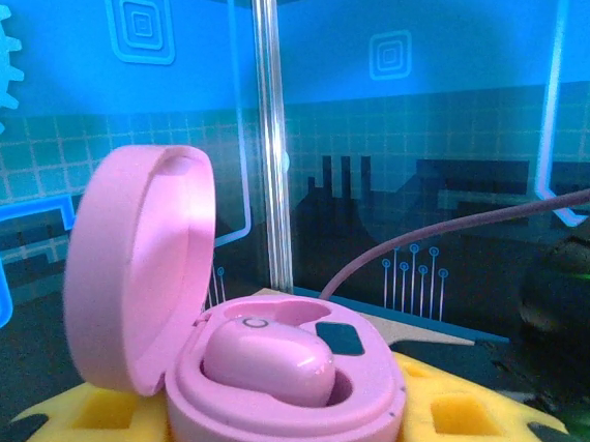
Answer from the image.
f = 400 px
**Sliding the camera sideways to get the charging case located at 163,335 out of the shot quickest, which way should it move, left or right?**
Right.

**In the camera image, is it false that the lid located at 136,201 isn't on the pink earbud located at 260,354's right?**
No.

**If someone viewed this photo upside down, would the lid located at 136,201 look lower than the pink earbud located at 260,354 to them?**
Yes.

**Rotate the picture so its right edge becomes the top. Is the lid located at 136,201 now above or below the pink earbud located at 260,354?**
Below.

